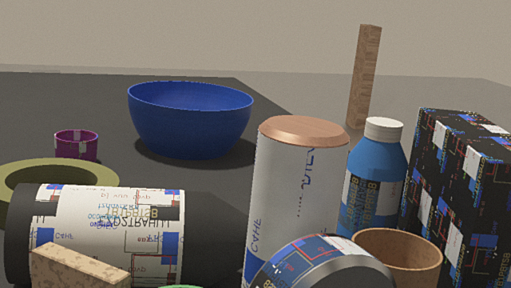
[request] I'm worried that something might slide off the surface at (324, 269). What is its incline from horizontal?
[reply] 48 deg
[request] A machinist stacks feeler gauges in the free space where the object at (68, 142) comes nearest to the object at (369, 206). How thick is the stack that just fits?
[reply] 265 millimeters
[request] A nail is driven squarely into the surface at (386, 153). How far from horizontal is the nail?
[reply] 30 deg
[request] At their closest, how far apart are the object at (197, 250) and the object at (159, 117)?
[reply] 205 millimeters
